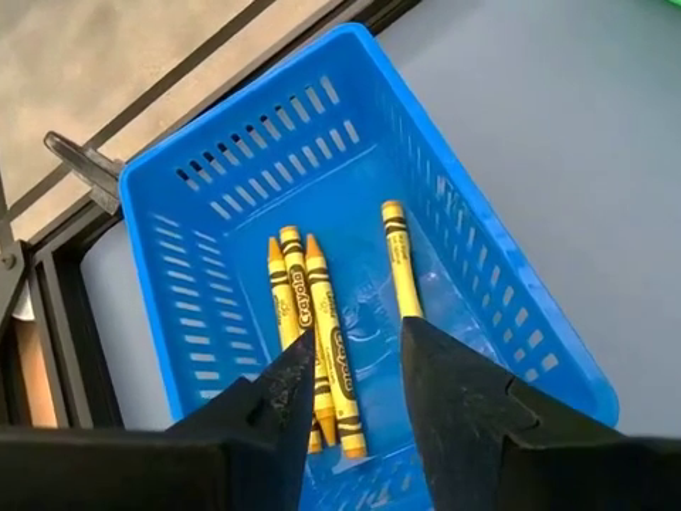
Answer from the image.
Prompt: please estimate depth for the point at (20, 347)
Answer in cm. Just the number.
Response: 23.8

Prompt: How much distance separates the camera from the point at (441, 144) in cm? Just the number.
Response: 14.3

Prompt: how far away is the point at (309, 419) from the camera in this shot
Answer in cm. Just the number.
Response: 8.9

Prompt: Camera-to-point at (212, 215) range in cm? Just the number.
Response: 21.3

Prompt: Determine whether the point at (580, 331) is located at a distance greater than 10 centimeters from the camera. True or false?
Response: True

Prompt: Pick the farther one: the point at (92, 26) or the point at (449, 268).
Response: point at (92, 26)

